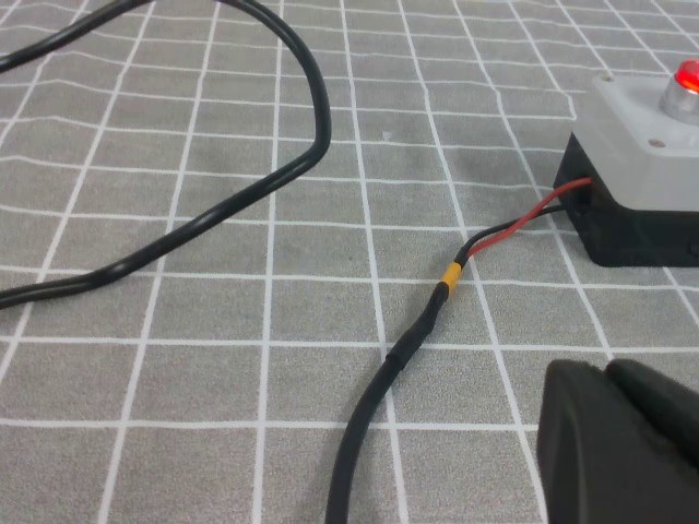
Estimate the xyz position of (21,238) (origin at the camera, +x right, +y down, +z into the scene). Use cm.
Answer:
(-14.9, -1.5, 31.1)

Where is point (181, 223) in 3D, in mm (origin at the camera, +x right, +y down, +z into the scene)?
(-79, -23, 326)

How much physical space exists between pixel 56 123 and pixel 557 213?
0.936 ft

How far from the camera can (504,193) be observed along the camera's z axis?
1.192 feet

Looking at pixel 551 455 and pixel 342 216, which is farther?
pixel 342 216

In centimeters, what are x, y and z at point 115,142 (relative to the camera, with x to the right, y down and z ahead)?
(-12.8, -7.2, 37.4)

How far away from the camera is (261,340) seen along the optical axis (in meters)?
0.275

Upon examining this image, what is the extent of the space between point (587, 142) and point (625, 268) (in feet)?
0.211

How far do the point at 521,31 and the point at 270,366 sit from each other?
15.17 inches

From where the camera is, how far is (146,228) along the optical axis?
0.322 meters

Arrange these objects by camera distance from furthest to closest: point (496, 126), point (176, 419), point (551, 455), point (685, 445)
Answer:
point (496, 126) → point (176, 419) → point (551, 455) → point (685, 445)

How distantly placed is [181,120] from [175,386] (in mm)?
197

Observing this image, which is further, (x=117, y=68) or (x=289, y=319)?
(x=117, y=68)

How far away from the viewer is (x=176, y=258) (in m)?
0.307

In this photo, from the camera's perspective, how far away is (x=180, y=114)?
1.318 feet

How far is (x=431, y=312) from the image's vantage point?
0.285 metres

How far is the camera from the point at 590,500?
7.8 cm

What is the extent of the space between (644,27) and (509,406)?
1.395 ft

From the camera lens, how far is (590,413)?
0.096 m

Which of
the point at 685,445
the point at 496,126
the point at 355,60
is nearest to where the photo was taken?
the point at 685,445

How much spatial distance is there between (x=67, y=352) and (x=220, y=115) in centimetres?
19.2

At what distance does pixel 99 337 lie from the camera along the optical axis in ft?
0.886
